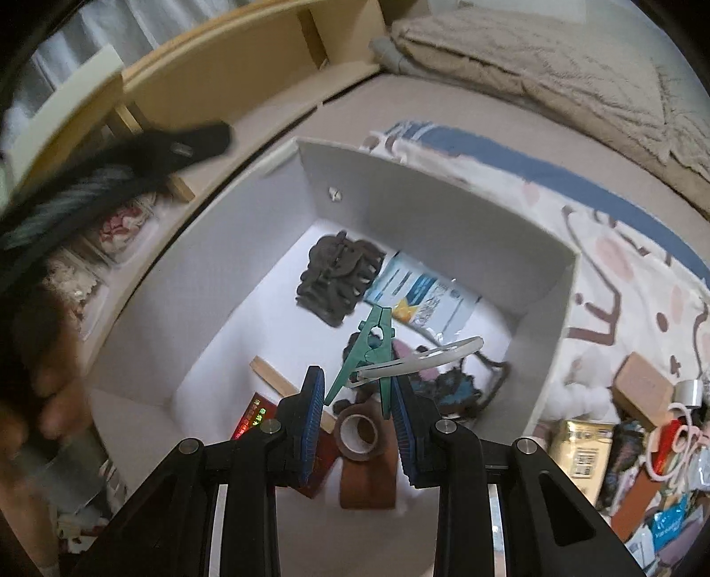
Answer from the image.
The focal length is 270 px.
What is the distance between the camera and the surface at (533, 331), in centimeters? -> That's 15.7 cm.
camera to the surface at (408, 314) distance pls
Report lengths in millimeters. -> Approximately 217 mm.
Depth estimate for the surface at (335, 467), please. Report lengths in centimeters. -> Close to 17.5 cm.
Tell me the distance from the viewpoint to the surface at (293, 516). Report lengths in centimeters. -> Close to 16.0 cm.
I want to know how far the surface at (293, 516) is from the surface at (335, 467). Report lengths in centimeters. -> Approximately 5.8 cm.
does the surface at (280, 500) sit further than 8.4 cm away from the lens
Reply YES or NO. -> YES
